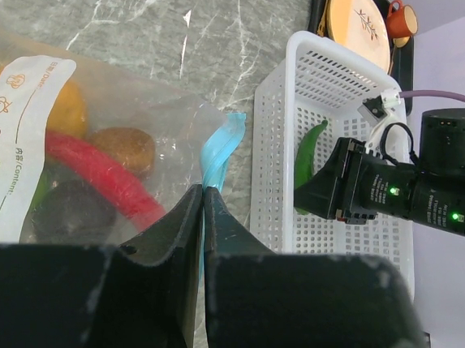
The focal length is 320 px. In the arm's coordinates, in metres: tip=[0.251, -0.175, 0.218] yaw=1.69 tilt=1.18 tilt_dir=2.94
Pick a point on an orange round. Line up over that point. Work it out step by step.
Orange round: pixel (67, 117)
Going straight down, the gripper lands at: (93, 202)
Gap right in the image ≈ -0.029 m
Gap up in the image ≈ 0.076 m
Image right, in the arm's axes = (cos(yaw), sin(yaw)) = (cos(1.69), sin(1.69)) = (-0.119, 0.993)
Image up, in the arm's axes = (-sin(yaw), cos(yaw)) = (-0.993, -0.119)
Move = gap right × image right + gap up × image up = -0.029 × (-0.119, 0.993) + 0.076 × (-0.993, -0.119) = (-0.072, -0.038) m
Target = tip + move = (0.251, -0.175) + (-0.072, -0.038) = (0.179, -0.213) m
Length of the move = √((-0.072)² + (-0.038)²) = 0.081 m
Lined up before moving (within 0.02 m)? 0.081 ≥ 0.02, so no
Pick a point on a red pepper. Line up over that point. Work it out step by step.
Red pepper: pixel (116, 183)
Going straight down, the gripper lands at: (93, 202)
Gap right in the image ≈ 0.008 m
Gap up in the image ≈ 0.015 m
Image right, in the arm's axes = (cos(yaw), sin(yaw)) = (cos(1.69), sin(1.69)) = (-0.119, 0.993)
Image up, in the arm's axes = (-sin(yaw), cos(yaw)) = (-0.993, -0.119)
Move = gap right × image right + gap up × image up = 0.008 × (-0.119, 0.993) + 0.015 × (-0.993, -0.119) = (-0.016, 0.006) m
Target = tip + move = (0.251, -0.175) + (-0.016, 0.006) = (0.235, -0.169) m
Length of the move = √((-0.016)² + 0.006²) = 0.017 m
Lined up before moving (within 0.02 m)? 0.017 < 0.02, so yes
